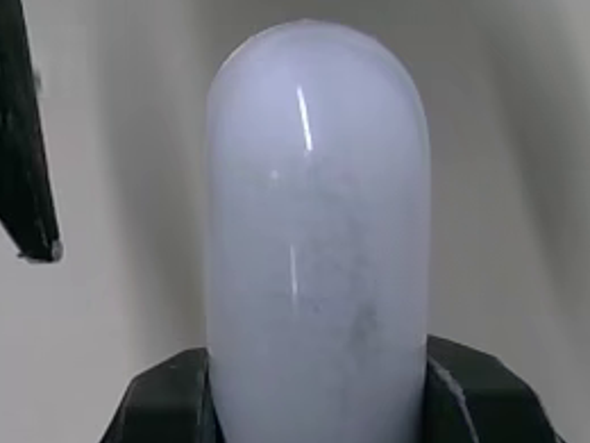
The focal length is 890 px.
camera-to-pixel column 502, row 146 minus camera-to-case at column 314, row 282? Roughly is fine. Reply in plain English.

12 cm, approximately.

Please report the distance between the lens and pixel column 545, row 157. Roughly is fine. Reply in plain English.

Its depth is about 19 cm.

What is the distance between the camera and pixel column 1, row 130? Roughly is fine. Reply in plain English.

9 cm, roughly.

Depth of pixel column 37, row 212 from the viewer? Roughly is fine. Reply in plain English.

Looks like 9 cm.

